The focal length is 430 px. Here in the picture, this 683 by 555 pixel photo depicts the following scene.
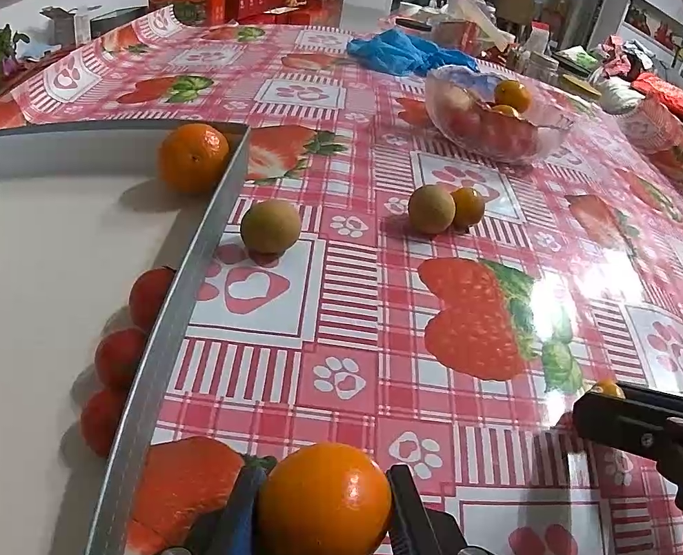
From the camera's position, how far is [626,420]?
124 millimetres

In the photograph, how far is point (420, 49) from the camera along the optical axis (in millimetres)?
517

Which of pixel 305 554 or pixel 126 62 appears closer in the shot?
pixel 305 554

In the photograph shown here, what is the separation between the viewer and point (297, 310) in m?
0.180

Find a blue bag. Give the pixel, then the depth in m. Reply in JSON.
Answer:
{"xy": [408, 52], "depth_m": 0.465}

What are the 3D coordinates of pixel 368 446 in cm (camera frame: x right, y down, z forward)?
(1.0, 5.9, 14.0)

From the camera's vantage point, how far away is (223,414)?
0.141 metres

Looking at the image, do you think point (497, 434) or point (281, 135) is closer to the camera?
point (497, 434)

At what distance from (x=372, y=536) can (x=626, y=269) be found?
0.876 ft

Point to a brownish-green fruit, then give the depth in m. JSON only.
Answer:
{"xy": [271, 228], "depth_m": 0.191}

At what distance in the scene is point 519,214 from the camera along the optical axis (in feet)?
0.892

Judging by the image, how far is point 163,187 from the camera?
0.753 ft

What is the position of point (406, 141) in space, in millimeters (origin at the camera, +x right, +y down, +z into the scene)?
(51, -108, 321)

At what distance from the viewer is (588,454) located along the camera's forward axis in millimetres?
149

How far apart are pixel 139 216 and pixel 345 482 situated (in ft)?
0.593

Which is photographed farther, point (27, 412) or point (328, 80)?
point (328, 80)

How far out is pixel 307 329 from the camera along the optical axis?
0.569ft

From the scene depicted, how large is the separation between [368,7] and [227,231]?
4.905 meters

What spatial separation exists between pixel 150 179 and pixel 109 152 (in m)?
0.036
